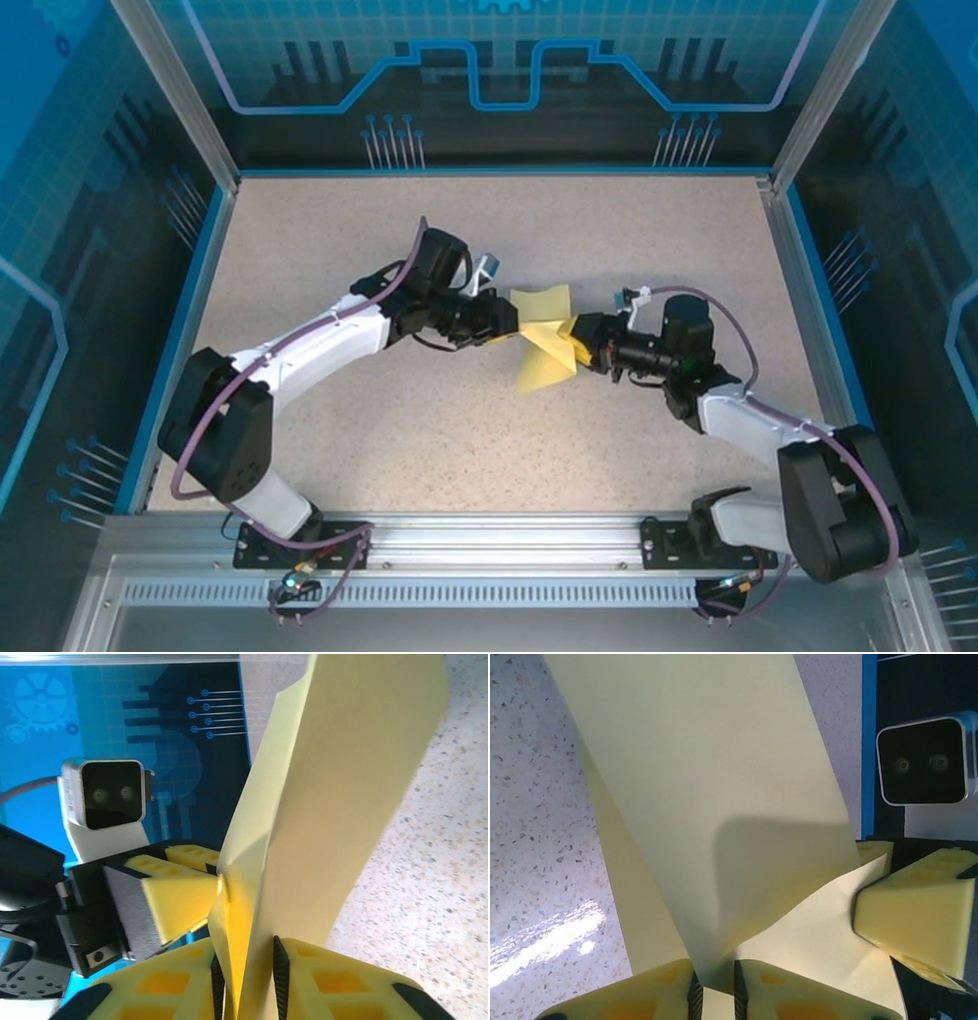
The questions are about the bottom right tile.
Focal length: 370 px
hey which is further back, the spot at [618, 927] or the spot at [865, 794]
=> the spot at [865, 794]
hey which is further back, the spot at [864, 865] or the spot at [744, 971]
=> the spot at [864, 865]
hey which is further back, the spot at [709, 846] or the spot at [934, 787]
=> the spot at [934, 787]
How far is the spot at [683, 846] from me, looking through this camera?
=> 9.4 cm
Please give distance of the spot at [934, 787] from the spot at [864, 865].
=> 7.7 cm
The spot at [683, 846] is how far from the spot at [618, 927]?
=> 18.2 cm
